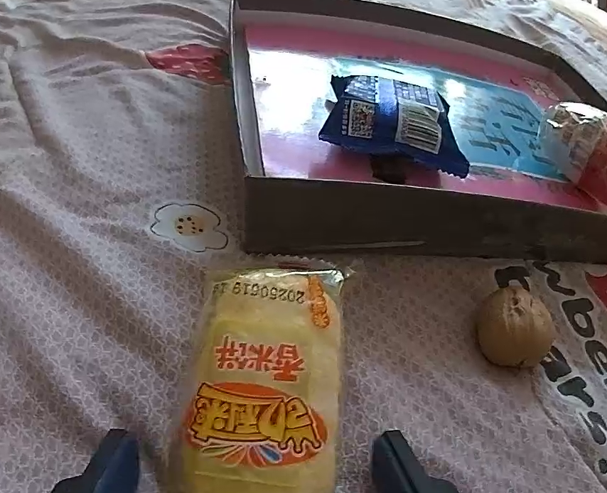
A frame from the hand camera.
which is nearer, the spot at pixel 592,138 or the spot at pixel 483,244 spot at pixel 483,244
Of the spot at pixel 84,159 and the spot at pixel 66,94, which one is farther from the camera? spot at pixel 66,94
What's the camera depth reading for the spot at pixel 8,316 in cm? 12.6
Which is closer: the spot at pixel 340,148, the spot at pixel 131,284? spot at pixel 131,284
dist the spot at pixel 66,94 to the spot at pixel 8,316 in cm? 15.8
How far apart are the spot at pixel 340,148 and the spot at pixel 483,244 in real space, point to point in cm? 8.2
